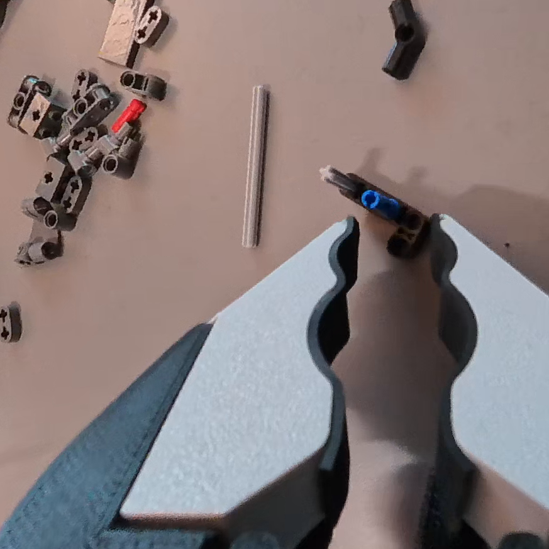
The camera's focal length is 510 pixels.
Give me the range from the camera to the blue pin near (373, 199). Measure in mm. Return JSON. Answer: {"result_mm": 151}
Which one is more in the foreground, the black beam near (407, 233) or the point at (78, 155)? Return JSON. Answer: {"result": "black beam near (407, 233)"}
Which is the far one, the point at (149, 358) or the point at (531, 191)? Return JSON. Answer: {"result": "point at (149, 358)"}
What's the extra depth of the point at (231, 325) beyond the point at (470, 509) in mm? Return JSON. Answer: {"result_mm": 31}
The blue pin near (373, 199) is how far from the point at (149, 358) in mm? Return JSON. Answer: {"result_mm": 106}
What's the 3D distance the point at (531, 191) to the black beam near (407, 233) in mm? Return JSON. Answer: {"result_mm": 38}
